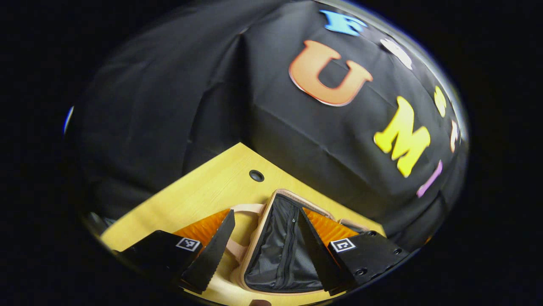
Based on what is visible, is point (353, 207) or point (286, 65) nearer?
point (286, 65)

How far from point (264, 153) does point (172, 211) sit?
1.468 ft

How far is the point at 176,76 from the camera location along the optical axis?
0.34 m

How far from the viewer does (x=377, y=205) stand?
1.722 ft

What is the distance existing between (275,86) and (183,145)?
20.70 inches

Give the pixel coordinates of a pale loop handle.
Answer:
[237,250]

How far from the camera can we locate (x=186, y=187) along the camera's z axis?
0.24 metres

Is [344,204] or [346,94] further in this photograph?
[344,204]

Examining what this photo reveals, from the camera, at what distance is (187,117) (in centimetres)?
49.3

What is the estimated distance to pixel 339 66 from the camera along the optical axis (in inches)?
14.66

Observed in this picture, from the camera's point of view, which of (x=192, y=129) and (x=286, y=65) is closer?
(x=286, y=65)

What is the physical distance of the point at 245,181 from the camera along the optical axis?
375mm

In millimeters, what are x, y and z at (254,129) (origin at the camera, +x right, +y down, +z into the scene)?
(-67, -120, 546)

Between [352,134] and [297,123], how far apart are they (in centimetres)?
22.7

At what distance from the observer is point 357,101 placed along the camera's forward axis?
0.41 metres

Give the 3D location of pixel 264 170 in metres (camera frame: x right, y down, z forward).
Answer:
(-0.022, 0.060, 0.491)

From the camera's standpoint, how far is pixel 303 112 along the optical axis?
477mm

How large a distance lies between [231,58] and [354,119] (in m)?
0.58
